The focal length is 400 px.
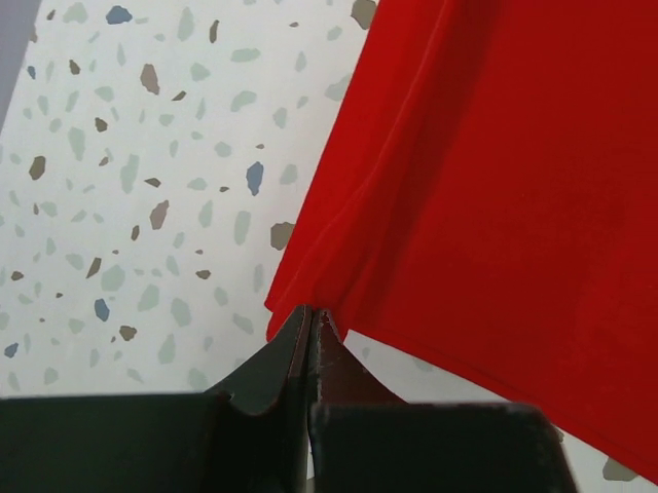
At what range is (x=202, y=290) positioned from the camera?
0.251 metres

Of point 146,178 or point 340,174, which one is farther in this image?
point 146,178

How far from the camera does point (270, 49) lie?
236 millimetres

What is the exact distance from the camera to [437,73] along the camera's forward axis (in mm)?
196

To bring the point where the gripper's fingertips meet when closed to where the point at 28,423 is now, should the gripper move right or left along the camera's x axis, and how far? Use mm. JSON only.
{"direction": "left", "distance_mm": 16}

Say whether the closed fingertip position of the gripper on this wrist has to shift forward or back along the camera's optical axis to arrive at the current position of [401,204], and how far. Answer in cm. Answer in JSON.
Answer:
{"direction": "forward", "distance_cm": 5.4}

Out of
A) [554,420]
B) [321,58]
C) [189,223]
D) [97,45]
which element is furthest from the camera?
[97,45]

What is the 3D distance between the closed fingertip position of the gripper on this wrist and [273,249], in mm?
95

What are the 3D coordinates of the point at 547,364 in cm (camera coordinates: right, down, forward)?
(10.0, 5.4, 18.8)

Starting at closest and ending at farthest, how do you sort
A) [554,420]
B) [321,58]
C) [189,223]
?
[554,420] < [321,58] < [189,223]

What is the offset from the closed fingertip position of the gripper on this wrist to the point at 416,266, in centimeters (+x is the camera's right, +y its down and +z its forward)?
(4.9, -1.6, 5.5)

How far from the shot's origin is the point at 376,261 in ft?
0.667

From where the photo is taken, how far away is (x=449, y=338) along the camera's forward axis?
200 mm

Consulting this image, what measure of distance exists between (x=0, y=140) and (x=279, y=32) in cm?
23.7

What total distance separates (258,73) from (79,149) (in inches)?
5.71

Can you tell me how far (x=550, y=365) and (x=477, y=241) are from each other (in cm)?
6.7

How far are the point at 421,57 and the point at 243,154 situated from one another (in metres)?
0.114

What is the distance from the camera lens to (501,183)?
19.1cm

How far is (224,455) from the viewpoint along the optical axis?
38mm

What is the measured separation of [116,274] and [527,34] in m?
0.280

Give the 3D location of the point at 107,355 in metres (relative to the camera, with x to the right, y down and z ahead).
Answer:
(-0.157, 0.073, 0.274)

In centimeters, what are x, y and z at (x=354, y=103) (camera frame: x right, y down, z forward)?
(1.0, -7.5, 20.6)

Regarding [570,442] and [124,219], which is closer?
[570,442]

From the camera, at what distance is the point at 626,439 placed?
0.179 meters

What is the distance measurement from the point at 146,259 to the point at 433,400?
7.79 inches

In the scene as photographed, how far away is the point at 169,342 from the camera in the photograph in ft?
0.848

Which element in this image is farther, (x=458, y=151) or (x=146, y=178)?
(x=146, y=178)
